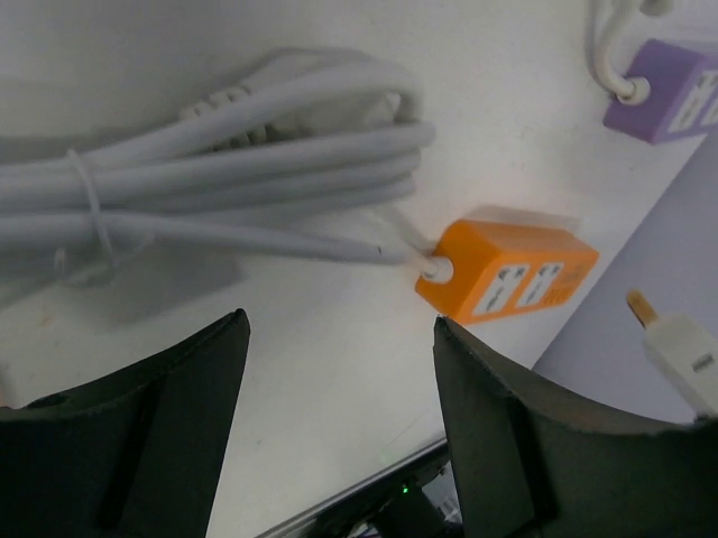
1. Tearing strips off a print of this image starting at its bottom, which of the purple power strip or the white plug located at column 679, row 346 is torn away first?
the white plug
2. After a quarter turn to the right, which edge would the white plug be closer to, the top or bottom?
bottom
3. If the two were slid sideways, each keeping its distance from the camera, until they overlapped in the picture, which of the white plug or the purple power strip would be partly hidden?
the purple power strip
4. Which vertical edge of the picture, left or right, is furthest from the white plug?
left
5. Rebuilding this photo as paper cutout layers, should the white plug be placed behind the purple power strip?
no
